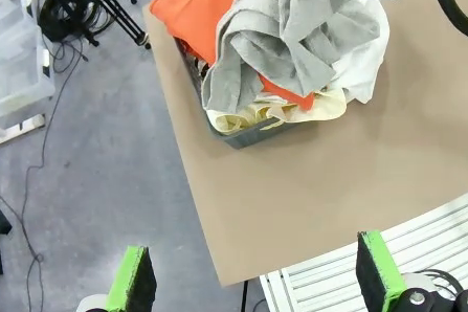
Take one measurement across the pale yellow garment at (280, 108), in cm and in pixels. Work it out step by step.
Real size ~ 19.7 cm
Opposite edges: (209, 118), (345, 99)
Size in pixels = sqrt((345 - 209)**2 + (118 - 99)**2) = 137 px
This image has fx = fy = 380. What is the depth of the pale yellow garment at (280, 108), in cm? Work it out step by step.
Distance from the camera = focal length * real size / size in pixels = 380 * 19.7 / 137 = 54.6 cm
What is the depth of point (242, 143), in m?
0.640
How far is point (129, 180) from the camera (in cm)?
161.3
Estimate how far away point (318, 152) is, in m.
0.654
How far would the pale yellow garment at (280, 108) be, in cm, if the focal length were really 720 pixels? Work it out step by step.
Distance from the camera = focal length * real size / size in pixels = 720 * 19.7 / 137 = 103.5 cm
